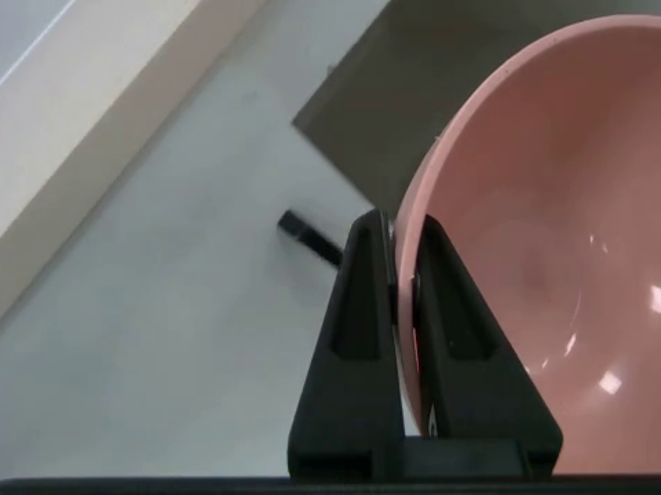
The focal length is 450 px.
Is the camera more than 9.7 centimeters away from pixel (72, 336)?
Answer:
Yes.
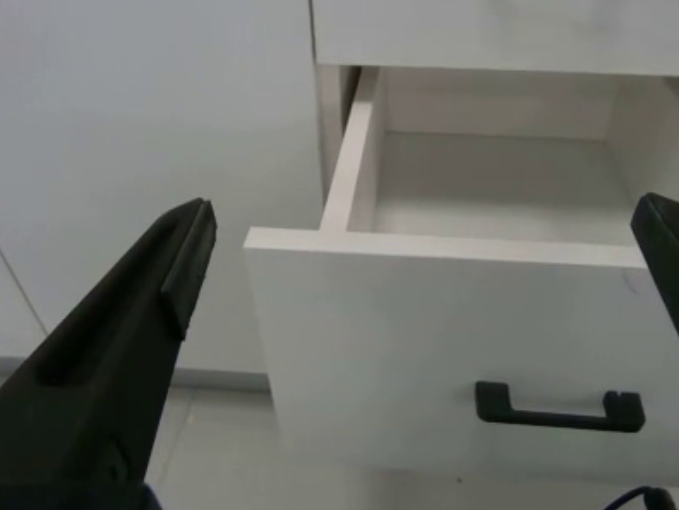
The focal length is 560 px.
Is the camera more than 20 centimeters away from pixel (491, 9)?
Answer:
Yes.
